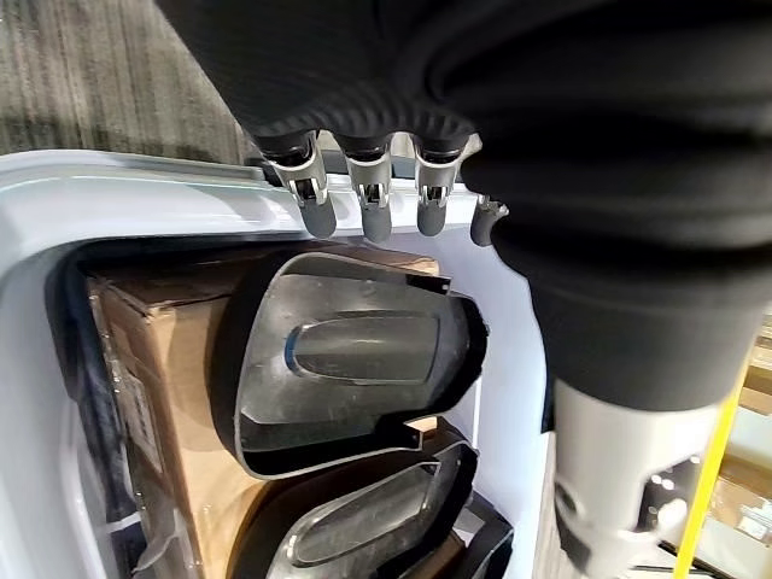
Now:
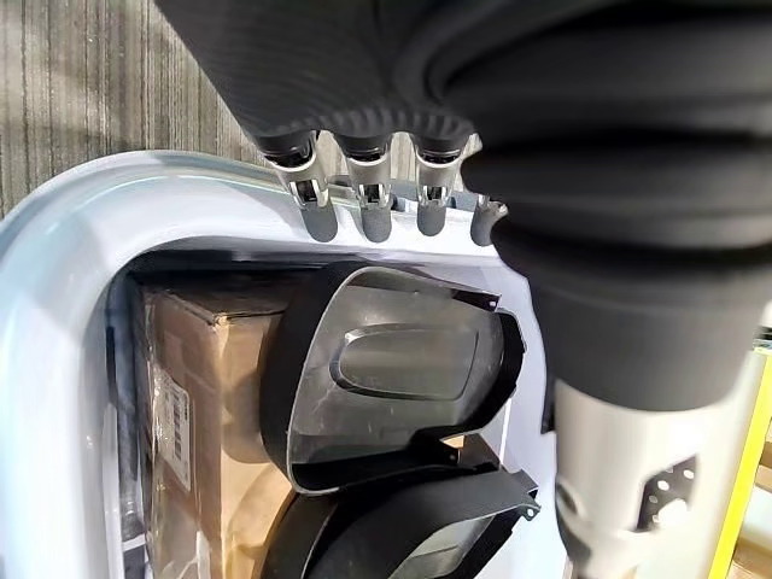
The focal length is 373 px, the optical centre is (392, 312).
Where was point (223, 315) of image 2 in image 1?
[156, 306]
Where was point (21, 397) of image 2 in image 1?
out of view
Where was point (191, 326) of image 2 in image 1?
[129, 317]
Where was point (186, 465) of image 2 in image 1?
[154, 449]
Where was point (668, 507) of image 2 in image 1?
on the gripper
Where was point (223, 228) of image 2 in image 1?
[103, 227]
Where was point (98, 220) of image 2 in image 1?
out of view
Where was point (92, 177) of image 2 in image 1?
out of view
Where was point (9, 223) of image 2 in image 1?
out of view
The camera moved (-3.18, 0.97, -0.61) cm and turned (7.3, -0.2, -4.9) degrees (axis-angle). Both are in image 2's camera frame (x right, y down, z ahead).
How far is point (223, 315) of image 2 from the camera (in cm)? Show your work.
Match in image 1: (156, 306)
Lens distortion: small
Without the rotation = (156, 306) rotated by (-7.3, 0.2, 4.9) degrees = (157, 333)
Parallax in x = 157 − 223 = -66 px
Pixels from centre = 157 − 392 = -235 px
Depth = (focal length × move right − pixels from centre × move ahead) / parallax = (373 × (-3.18) − (-235) × (-0.61)) / (-66) = (-1186.14 − 143.35) / (-66) = -1329.49 / (-66) = 20.1 cm
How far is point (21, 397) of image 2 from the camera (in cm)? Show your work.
Match in image 1: out of view, so can't triangulate
Depth by eye ≈ 9.9 cm
